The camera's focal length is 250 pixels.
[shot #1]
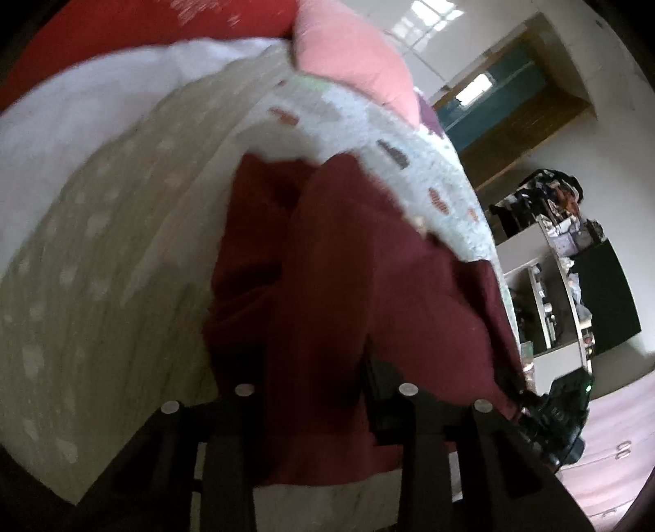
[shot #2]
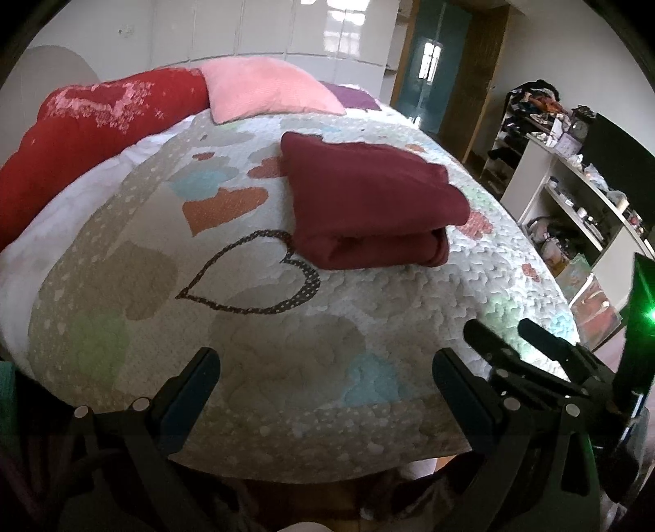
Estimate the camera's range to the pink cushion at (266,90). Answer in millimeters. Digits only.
532
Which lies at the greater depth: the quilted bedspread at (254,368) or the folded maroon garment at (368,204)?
folded maroon garment
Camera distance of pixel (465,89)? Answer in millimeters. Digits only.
1942
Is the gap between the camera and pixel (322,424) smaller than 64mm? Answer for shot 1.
Nope.
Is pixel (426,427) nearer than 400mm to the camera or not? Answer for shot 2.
Yep.
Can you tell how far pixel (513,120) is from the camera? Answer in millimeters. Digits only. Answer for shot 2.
1372
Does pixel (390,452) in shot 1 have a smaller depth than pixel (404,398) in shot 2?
Yep.
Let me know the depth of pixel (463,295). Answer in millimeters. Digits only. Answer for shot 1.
258
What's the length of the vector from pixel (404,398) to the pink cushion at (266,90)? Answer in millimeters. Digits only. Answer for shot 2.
733
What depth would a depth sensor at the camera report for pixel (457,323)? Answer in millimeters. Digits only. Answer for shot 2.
217
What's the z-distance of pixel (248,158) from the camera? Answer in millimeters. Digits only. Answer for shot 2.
383
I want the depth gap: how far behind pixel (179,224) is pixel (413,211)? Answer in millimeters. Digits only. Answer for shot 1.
191
